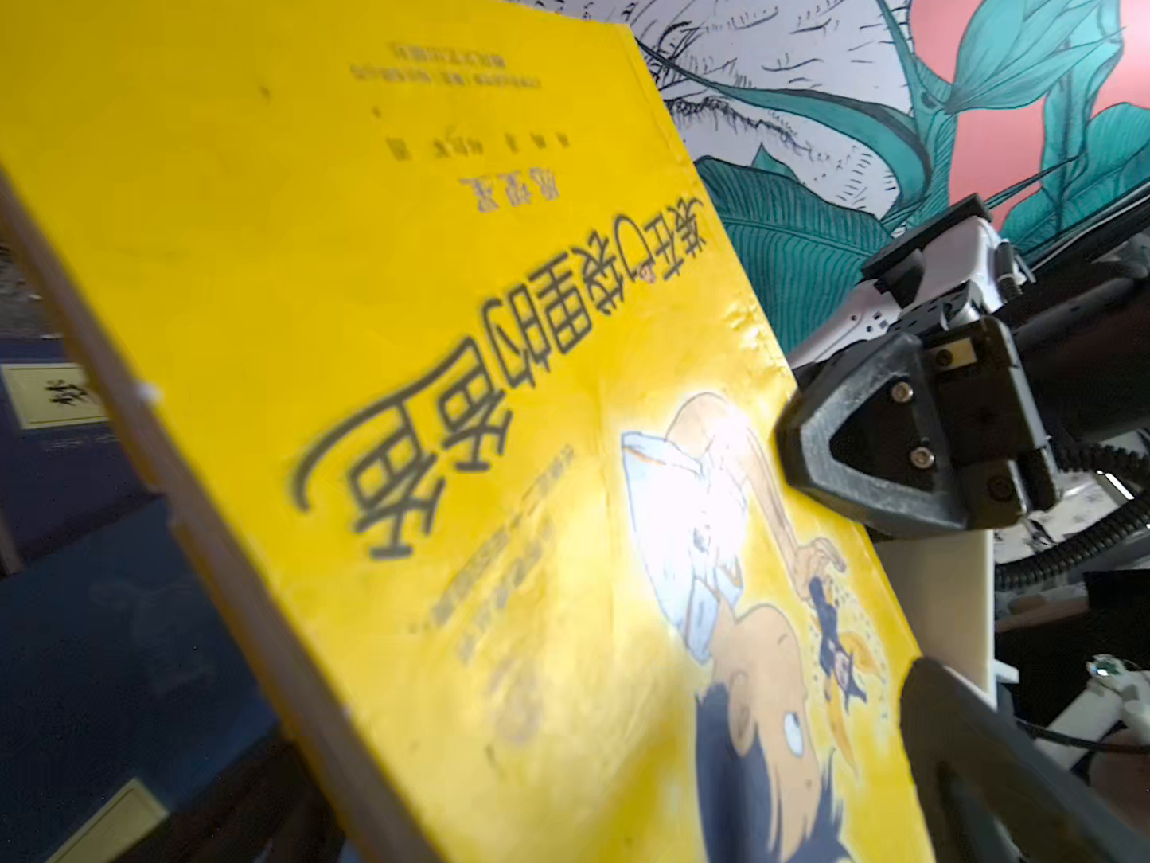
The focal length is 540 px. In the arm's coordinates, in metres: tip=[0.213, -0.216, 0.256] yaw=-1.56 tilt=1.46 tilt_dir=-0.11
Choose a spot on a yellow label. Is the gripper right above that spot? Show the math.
Yellow label: at (52, 400)
Where the gripper would land: (628, 692)
Offset right in the picture ≈ -0.143 m
Offset up in the picture ≈ 0.146 m
Picture right, in the arm's axes = (cos(yaw), sin(yaw)) = (cos(-1.56), sin(-1.56)) = (0.011, -1.000)
Picture up, in the arm's axes = (-sin(yaw), cos(yaw)) = (1.000, 0.011)
Move = offset right * picture right + offset up * picture up = -0.143 * (0.011, -1.000) + 0.146 * (1.000, 0.011) = (0.144, 0.145) m
Target = tip + move = (0.213, -0.216) + (0.144, 0.145) = (0.357, -0.071) m
Distance to move = sqrt(0.144^2 + 0.145^2) = 0.204 m
Lined up (within 0.02 m)? 0.204 >= 0.02, so no
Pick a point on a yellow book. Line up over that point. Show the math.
Yellow book: at (360, 220)
Where the gripper would land: (628, 692)
Offset right in the picture ≈ -0.075 m
Offset up in the picture ≈ 0.025 m
Picture right, in the arm's axes = (cos(yaw), sin(yaw)) = (cos(-1.56), sin(-1.56)) = (0.011, -1.000)
Picture up, in the arm's axes = (-sin(yaw), cos(yaw)) = (1.000, 0.011)
Move = offset right * picture right + offset up * picture up = -0.075 * (0.011, -1.000) + 0.025 * (1.000, 0.011) = (0.024, 0.075) m
Target = tip + move = (0.213, -0.216) + (0.024, 0.075) = (0.237, -0.141) m
Distance to move = sqrt(0.024^2 + 0.075^2) = 0.079 m
Lined up before moving (within 0.02 m)? 0.079 >= 0.02, so no
